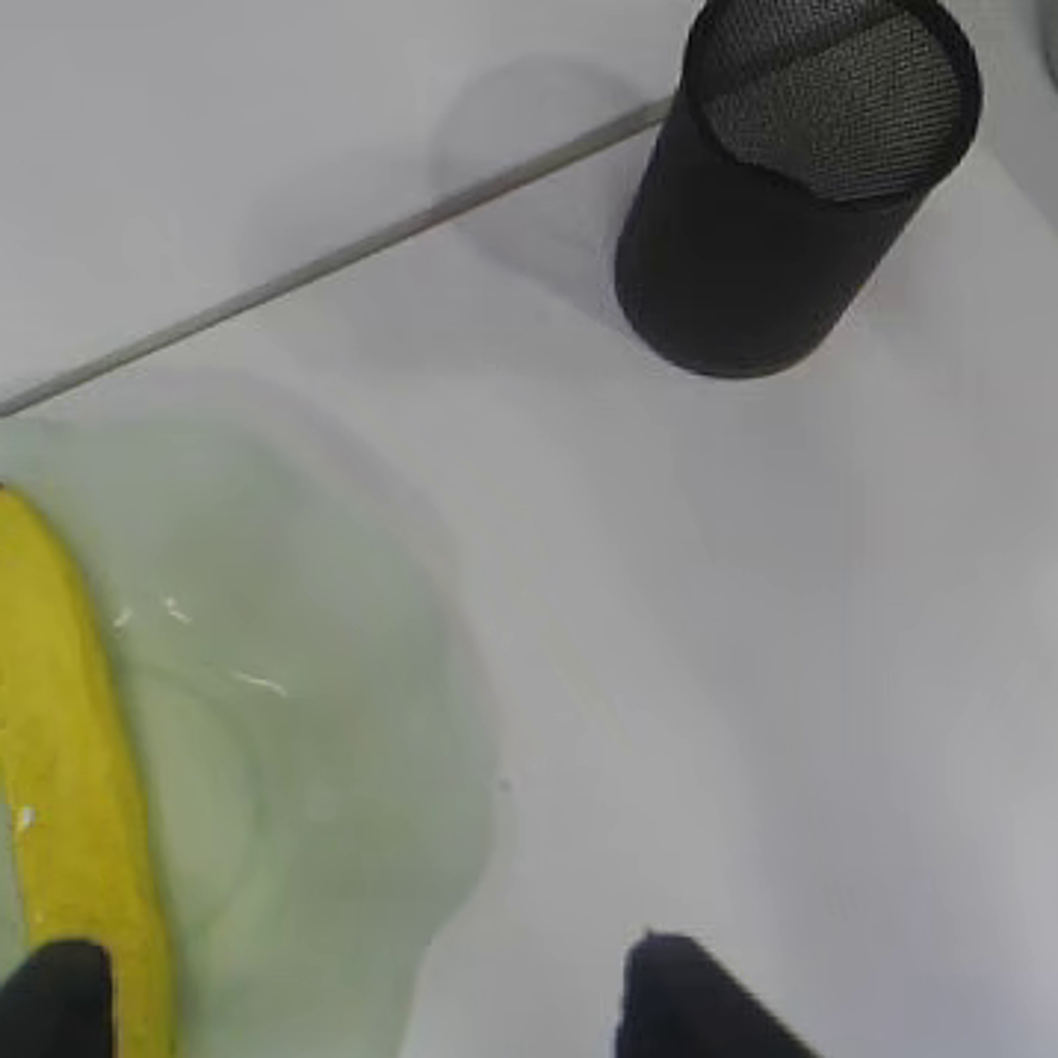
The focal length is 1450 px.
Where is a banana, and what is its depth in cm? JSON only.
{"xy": [63, 755], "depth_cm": 40.9}
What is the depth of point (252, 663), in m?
0.452
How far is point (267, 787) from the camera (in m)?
0.448
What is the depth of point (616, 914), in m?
0.445
